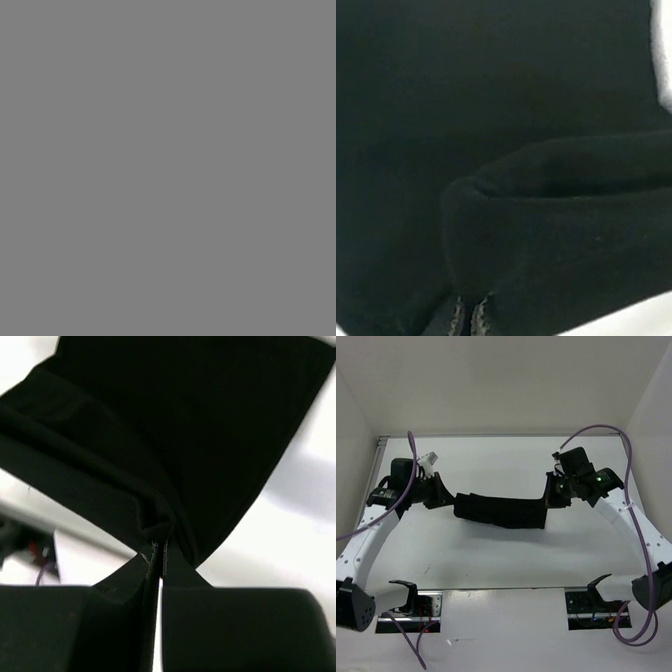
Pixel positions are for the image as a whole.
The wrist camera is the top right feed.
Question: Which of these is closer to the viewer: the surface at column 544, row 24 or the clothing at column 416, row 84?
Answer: the clothing at column 416, row 84

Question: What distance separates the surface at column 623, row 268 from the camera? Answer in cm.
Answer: roughly 22.4 cm

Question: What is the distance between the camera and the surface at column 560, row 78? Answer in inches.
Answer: roughly 15.2 in

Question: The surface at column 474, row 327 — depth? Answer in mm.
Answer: roughly 119 mm

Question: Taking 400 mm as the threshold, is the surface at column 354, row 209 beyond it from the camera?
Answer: no

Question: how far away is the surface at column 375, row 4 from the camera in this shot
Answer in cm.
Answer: roughly 32.0 cm

